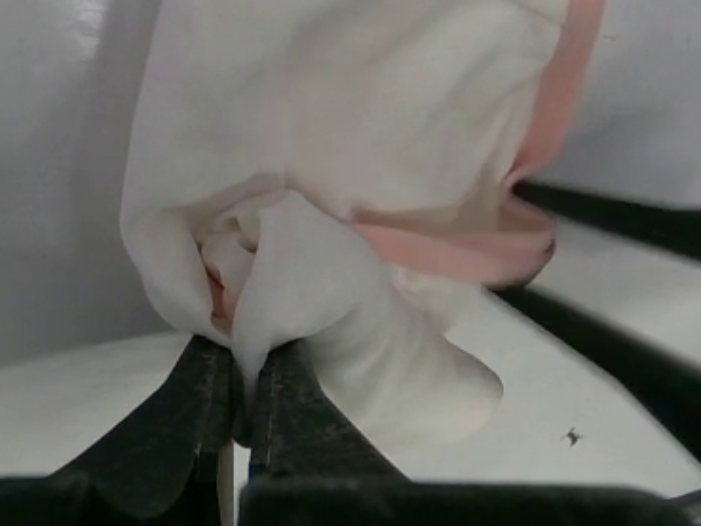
[request] Which object has the greater depth, the surface at [244, 280] or the surface at [122, 432]?
[reply] The surface at [244, 280].
[request] What is the distance between the camera and the surface at [551, 19]? Measure in m.
[reply] 0.144 meters.
[request] What distance separates the surface at [71, 337] from the camera? Measure in m.
[reply] 0.139 meters.
[request] What depth does the camera see the surface at [156, 196] at? Measure in m.
[reply] 0.123 meters.
[request] So which is further, the surface at [491, 407] or the surface at [696, 502]?
[reply] The surface at [696, 502].
